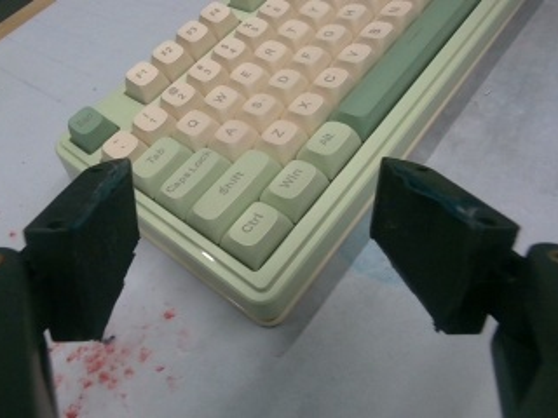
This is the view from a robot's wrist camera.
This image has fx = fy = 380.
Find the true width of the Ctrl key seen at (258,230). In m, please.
0.022 metres
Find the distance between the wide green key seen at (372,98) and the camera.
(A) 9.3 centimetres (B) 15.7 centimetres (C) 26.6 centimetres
B
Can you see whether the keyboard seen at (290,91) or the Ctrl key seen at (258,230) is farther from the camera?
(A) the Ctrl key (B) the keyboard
B
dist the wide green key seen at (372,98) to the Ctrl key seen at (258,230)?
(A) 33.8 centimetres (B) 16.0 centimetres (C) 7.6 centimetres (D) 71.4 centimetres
C
